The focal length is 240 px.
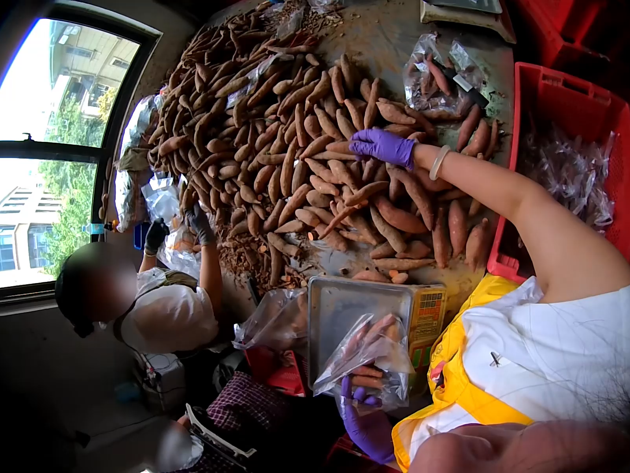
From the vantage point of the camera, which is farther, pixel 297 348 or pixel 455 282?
pixel 297 348

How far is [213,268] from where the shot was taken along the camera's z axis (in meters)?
0.696

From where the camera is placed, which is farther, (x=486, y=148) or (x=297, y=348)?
(x=297, y=348)

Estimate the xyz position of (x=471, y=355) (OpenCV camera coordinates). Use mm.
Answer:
(163, 128, 194)

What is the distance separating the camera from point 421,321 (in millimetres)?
503

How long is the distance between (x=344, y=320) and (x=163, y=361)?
1641mm

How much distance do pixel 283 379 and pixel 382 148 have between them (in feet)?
5.874

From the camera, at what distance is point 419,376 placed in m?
0.505

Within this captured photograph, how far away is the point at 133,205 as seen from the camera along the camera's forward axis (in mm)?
936

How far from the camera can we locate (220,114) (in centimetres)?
74.2

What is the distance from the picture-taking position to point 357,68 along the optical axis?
607 millimetres

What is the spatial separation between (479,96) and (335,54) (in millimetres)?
487

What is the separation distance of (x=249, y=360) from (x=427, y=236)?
1.551m

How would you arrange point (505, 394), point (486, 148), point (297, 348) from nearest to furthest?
point (505, 394) → point (486, 148) → point (297, 348)

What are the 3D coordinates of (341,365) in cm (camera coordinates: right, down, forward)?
(4.9, 27.2, 45.7)

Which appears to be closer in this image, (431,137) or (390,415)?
(390,415)

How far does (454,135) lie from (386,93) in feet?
0.765

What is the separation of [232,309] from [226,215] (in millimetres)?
369

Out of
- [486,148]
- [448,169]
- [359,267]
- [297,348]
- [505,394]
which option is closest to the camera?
[505,394]

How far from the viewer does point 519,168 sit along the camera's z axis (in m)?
0.545

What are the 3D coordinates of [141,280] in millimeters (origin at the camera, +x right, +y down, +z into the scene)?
(-606, 150, 668)

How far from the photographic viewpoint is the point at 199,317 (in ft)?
2.049

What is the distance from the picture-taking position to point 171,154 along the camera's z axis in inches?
32.24
